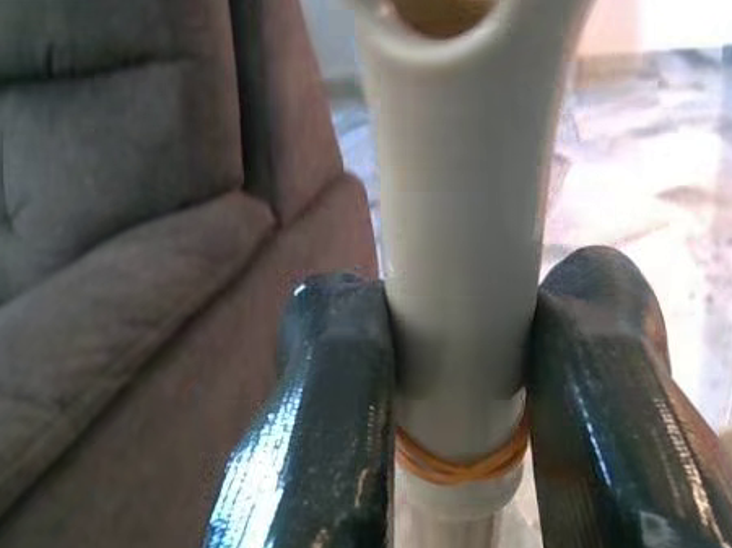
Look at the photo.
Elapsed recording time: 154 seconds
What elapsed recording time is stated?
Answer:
The stated elapsed recording time is 154 seconds.
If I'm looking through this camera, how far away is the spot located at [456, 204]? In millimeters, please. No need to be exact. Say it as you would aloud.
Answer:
seventy-one millimetres
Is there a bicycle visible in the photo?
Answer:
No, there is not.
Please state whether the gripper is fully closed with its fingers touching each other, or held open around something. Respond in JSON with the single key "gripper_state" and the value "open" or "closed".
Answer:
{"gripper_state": "open"}
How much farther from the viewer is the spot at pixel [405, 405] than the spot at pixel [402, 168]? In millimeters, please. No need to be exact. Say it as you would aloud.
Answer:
twenty-four millimetres
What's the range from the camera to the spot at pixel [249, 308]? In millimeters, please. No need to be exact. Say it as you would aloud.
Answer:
eight hundred forty-eight millimetres
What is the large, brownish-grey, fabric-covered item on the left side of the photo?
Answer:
An upholstered sofa or chair
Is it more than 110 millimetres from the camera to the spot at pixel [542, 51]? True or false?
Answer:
false
